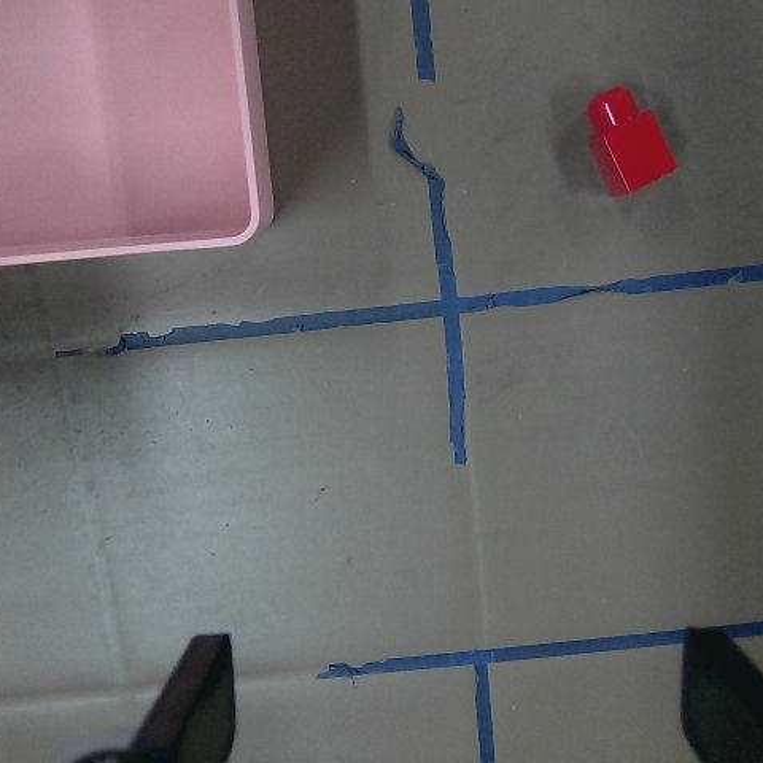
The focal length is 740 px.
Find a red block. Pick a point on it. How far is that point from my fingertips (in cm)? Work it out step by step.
Where the fingertips would meet: at (453, 647), depth ~ 16.0 cm
Red block: at (630, 139), depth ~ 41.4 cm
Ahead = object depth - fingertip depth = 41.4 - 16.0 = 25.4 cm
Right of the fingertips ~ 11.8 cm
Down from the fingertips ~ -19.3 cm
Distance = sqrt(ahead**2 + right**2 + down**2) = sqrt(25.4**2 + 11.8**2 + (-19.3)**2) = 34.0 cm
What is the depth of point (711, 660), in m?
0.131
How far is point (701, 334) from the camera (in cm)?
46.5
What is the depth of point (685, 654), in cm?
14.4
